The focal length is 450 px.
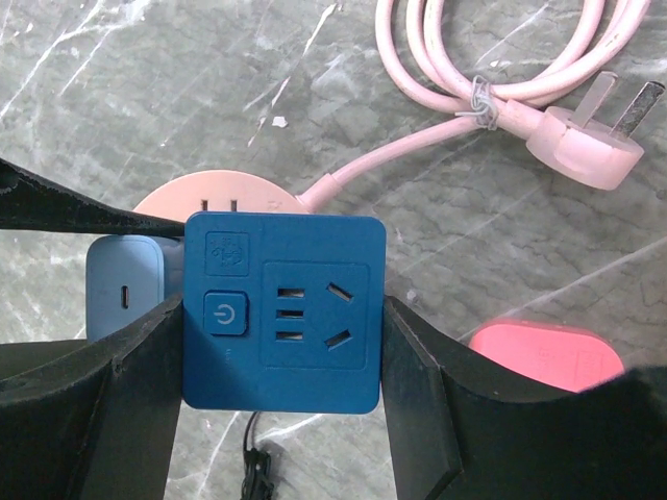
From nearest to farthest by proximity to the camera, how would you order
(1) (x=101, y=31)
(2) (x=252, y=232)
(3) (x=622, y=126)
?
1. (2) (x=252, y=232)
2. (3) (x=622, y=126)
3. (1) (x=101, y=31)

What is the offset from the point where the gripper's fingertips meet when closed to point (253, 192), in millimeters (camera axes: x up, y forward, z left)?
(43, 45, 19)

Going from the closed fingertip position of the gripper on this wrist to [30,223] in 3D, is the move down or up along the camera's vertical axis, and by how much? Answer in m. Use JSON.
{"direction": "up", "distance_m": 0.025}

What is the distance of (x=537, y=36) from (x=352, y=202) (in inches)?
4.18

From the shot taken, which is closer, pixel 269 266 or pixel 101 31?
pixel 269 266

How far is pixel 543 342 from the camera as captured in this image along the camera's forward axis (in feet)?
0.608

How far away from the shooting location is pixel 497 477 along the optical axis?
6.1cm

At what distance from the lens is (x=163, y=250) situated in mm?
150

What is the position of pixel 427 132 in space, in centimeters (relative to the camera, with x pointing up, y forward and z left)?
(5.3, 20.6, -4.2)

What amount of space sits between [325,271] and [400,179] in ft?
0.326

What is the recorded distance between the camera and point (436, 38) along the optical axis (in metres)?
0.205

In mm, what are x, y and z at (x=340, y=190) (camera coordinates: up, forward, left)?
(29, 217, -3)

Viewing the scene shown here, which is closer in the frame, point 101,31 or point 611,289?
point 611,289

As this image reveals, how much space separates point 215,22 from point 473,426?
0.823ft

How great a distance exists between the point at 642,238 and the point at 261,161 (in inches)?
6.93

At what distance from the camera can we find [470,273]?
20.8 centimetres

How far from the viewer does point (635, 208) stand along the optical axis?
0.188m

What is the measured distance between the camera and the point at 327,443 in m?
0.234

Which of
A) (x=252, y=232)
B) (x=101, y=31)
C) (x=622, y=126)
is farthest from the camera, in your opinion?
(x=101, y=31)

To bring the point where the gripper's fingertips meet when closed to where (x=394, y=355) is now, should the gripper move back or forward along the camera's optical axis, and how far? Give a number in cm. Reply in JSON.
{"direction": "back", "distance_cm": 3.0}

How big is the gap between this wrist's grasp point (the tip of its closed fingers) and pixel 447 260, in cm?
9.3

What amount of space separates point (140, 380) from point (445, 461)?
0.213 ft

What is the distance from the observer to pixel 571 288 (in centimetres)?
19.6

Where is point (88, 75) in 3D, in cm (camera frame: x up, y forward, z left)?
(11.2, 27.7, 15.7)

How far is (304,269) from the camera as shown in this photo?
0.132m

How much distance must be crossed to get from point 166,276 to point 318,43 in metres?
0.145
